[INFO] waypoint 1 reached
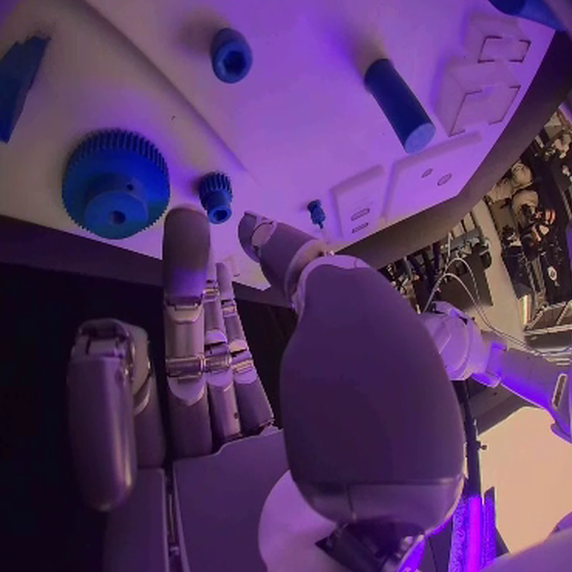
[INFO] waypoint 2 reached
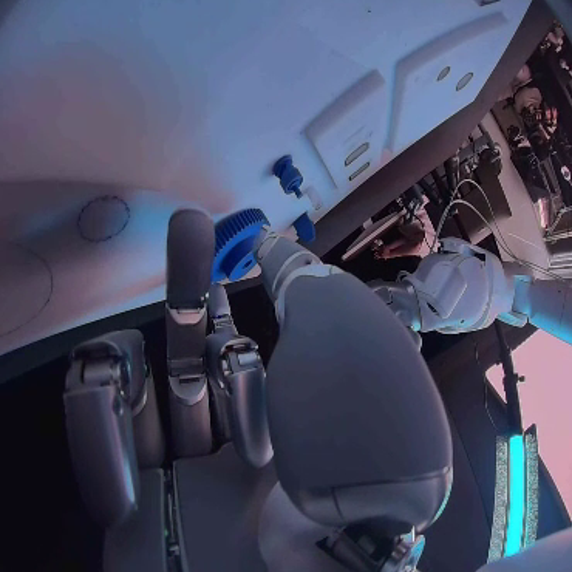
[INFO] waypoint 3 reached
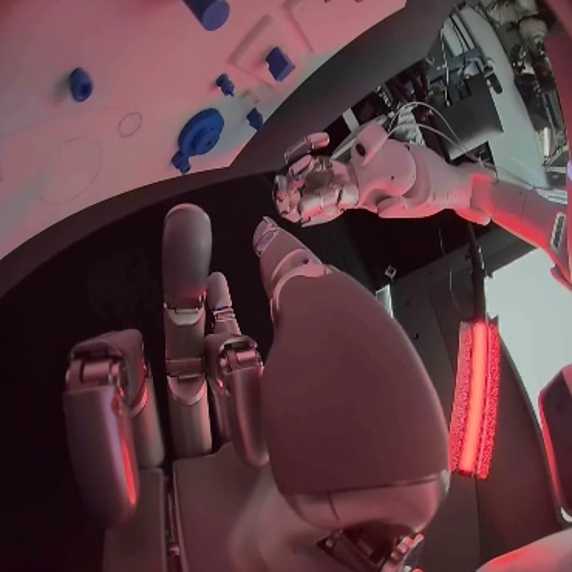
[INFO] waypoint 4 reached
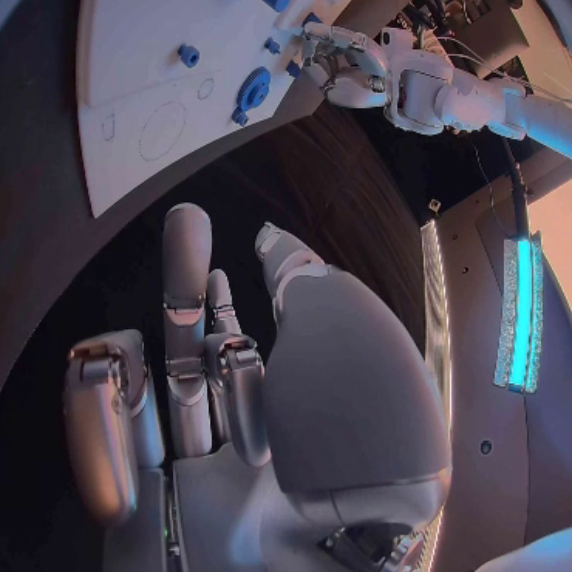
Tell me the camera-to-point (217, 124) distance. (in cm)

27.3

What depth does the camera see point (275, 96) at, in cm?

36.5

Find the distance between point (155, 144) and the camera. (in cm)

18.9

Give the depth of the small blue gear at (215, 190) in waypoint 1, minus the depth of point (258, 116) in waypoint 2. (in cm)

4.2

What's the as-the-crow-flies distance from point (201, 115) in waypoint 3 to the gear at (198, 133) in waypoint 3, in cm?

2.0

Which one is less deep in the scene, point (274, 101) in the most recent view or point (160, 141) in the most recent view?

point (160, 141) in the most recent view

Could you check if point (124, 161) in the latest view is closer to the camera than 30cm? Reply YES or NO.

YES

